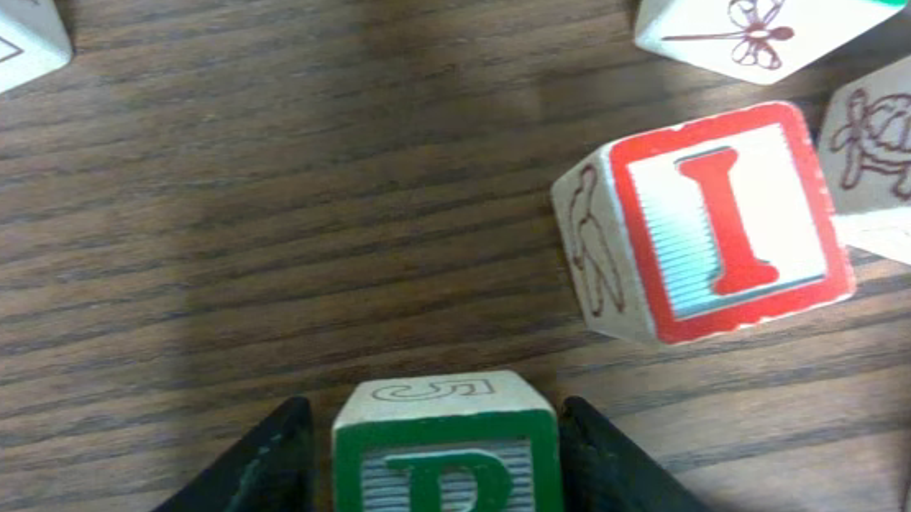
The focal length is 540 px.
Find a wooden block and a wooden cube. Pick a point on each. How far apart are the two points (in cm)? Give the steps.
Wooden block: pixel (750, 7), depth ≈ 8.5 cm
Wooden cube: pixel (887, 127), depth ≈ 8.8 cm
Gap across the image ≈ 3.1 cm
Depth gap = 8.8 - 8.5 = 0.3 cm
Straight-line distance = sqrt(gap across the image^2 + depth gap^2) = sqrt(3.1^2 + 0.3^2) = 3.1 cm
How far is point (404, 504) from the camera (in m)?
0.069
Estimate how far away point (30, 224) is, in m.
0.101
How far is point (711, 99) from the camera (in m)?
0.106
